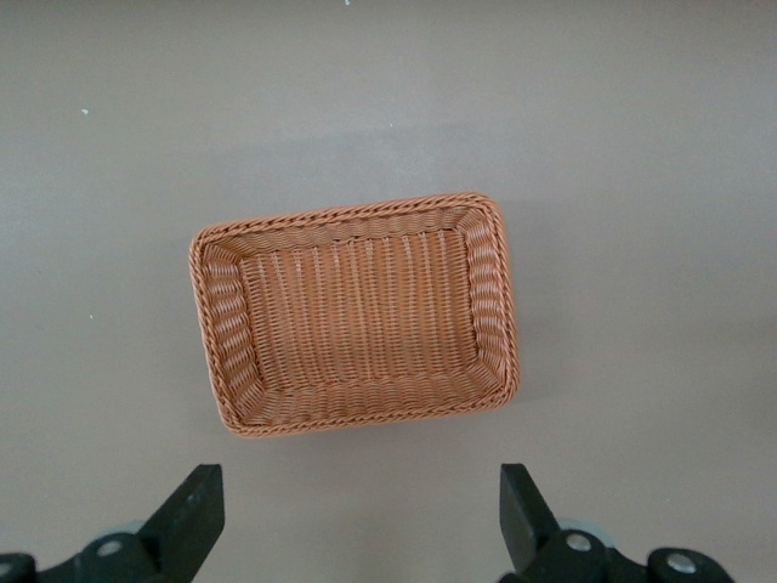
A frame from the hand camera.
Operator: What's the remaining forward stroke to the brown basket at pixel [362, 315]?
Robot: Around 40.5 centimetres to go.
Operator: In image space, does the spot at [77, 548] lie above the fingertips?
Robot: No.
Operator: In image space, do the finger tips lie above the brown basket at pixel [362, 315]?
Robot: No.
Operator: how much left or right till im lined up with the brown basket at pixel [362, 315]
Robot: Roughly 2.6 centimetres to the left.
